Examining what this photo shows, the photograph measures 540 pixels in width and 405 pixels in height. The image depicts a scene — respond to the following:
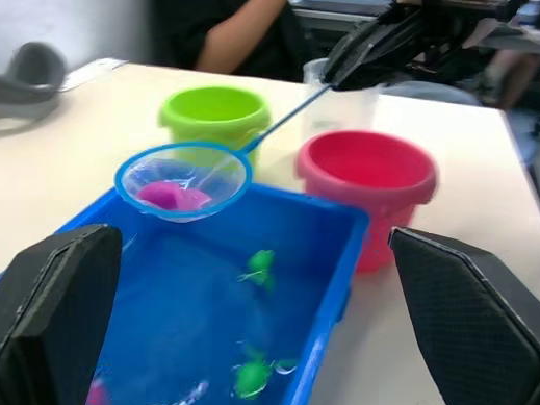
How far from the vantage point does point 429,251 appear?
83mm

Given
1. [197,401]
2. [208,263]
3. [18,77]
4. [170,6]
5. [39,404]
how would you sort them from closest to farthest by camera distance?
[39,404] → [197,401] → [208,263] → [18,77] → [170,6]

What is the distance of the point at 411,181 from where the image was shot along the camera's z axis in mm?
345

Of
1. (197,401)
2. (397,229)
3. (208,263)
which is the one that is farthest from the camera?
(208,263)

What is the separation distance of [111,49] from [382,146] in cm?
63.4

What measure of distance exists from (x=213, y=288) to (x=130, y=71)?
686 millimetres

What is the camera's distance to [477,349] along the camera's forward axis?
0.221 feet

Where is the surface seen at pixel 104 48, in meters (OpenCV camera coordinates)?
(-0.318, -0.296, 0.775)

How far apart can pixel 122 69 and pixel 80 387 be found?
2.910ft

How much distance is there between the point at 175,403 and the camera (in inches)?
9.00

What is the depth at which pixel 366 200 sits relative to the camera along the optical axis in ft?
0.985

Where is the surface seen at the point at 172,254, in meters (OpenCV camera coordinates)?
(-0.080, 0.042, 0.328)

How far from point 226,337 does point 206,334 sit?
1.4 centimetres

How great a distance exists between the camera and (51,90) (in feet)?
2.061

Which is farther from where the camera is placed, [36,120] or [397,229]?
[36,120]

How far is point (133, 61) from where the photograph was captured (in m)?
0.838

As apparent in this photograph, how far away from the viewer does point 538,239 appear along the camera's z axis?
0.408 meters

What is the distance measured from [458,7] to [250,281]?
0.726 feet

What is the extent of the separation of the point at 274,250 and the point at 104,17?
672 millimetres

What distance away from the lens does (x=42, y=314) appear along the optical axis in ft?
0.183

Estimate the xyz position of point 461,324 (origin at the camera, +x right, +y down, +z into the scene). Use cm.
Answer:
(3.3, 2.1, 7.2)

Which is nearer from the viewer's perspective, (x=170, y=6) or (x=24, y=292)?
(x=24, y=292)
